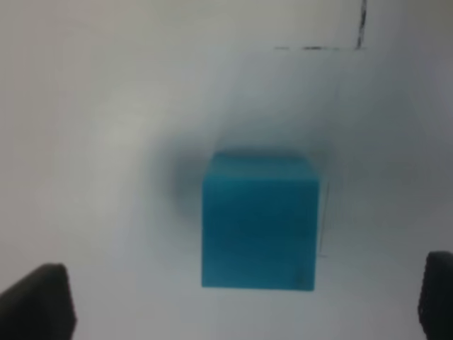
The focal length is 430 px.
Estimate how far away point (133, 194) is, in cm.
18.9
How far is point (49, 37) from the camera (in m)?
0.179
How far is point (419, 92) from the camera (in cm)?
17.5
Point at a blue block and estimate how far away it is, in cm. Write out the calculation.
Pixel: (260, 198)
Edge pixels: (202, 219), (316, 224)
Size in pixels = √((316 - 202)² + (224 - 219)²) = 114 px
Actual size ≈ 3.9 cm
Depth = focal length · actual size / size in pixels = 430 · 3.9 / 114 = 14.7 cm
